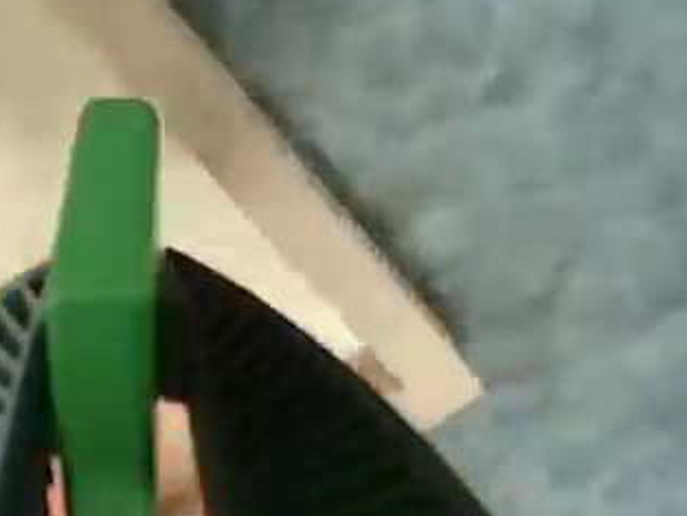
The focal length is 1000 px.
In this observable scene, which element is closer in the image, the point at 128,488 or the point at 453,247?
the point at 128,488

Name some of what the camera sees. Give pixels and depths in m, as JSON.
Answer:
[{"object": "square wooden tray", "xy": [156, 38], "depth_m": 0.119}]

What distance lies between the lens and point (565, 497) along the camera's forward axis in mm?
177

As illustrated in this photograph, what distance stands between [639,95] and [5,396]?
0.090 m

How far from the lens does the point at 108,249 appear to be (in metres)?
0.095

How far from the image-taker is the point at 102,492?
10.8 cm

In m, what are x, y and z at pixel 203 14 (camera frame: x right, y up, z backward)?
(-0.017, 0.031, -0.123)

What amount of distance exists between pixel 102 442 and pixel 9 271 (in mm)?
44

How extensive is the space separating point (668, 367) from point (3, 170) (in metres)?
0.104

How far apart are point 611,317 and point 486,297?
0.75 inches

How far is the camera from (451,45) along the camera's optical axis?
0.130m

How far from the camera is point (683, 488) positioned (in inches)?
7.05

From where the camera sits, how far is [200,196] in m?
0.135

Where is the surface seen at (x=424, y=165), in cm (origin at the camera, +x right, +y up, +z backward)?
(1.1, 1.3, -13.9)

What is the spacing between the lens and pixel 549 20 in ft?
0.428

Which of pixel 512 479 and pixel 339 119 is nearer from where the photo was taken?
pixel 339 119

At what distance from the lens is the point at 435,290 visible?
15.1cm
